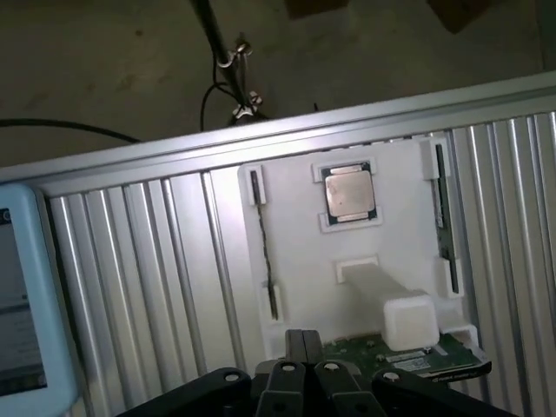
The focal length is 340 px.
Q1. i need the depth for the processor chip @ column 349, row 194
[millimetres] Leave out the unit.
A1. 311

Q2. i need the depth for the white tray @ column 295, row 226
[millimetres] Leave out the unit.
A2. 325

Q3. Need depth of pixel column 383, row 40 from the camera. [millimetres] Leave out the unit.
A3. 1172

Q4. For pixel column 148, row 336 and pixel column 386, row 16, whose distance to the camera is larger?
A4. pixel column 386, row 16

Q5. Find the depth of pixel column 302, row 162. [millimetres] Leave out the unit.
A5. 323

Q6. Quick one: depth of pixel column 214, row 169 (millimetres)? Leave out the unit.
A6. 332

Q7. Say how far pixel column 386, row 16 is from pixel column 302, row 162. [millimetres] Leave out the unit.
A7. 1116

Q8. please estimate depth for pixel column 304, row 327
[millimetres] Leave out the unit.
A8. 329

